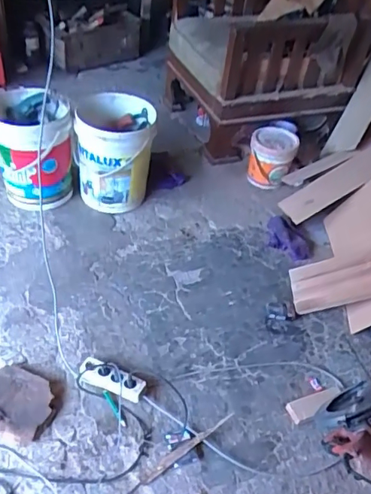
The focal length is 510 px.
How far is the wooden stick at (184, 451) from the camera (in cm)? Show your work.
Opposite edges: (142, 484), (230, 413)
Real size ≈ 30.6 cm
Size in the image = √((230 − 142)² + (484 − 413)²) = 113 px
Distance = focal length × real size ÷ size in the image = 510 × 30.6 ÷ 113 = 138.1 cm
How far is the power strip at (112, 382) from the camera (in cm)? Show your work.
Opposite edges: (79, 366), (144, 391)
Real size ≈ 20.2 cm
Size in the image = √((144 − 79)² + (391 − 366)²) = 70 px
Distance = focal length × real size ÷ size in the image = 510 × 20.2 ÷ 70 = 147.2 cm
